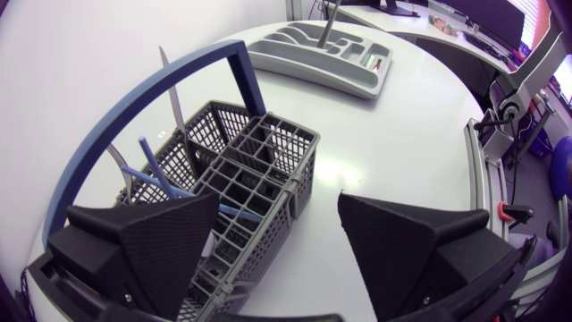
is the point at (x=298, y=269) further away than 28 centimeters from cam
No.
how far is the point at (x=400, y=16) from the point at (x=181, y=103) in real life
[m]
~1.312 meters.
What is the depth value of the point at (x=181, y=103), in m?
~0.459 meters.
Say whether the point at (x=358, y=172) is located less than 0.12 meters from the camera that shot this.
No.
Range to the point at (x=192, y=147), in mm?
~220 millimeters.
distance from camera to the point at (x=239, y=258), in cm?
~12.1 centimeters.
